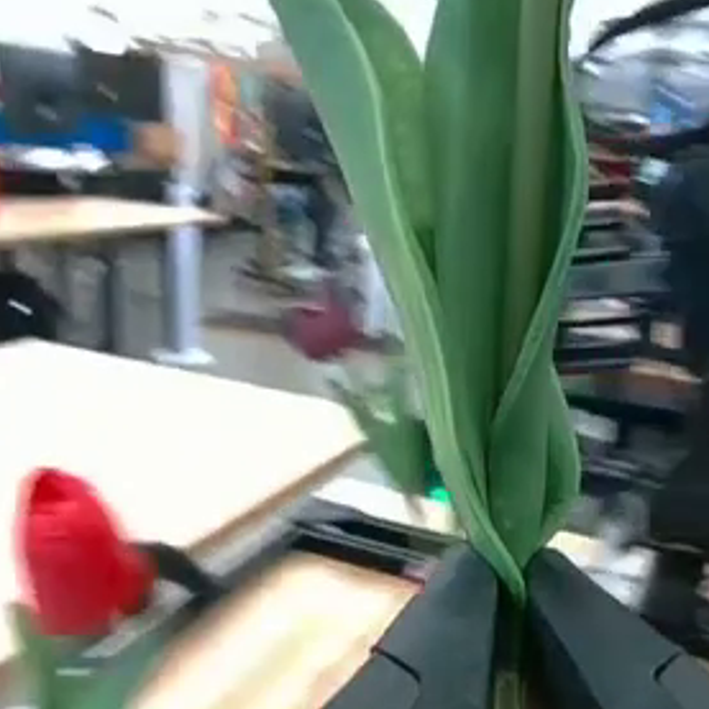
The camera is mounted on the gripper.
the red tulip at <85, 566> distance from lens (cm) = 22.2
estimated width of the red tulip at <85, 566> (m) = 0.027
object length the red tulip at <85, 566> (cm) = 4.1
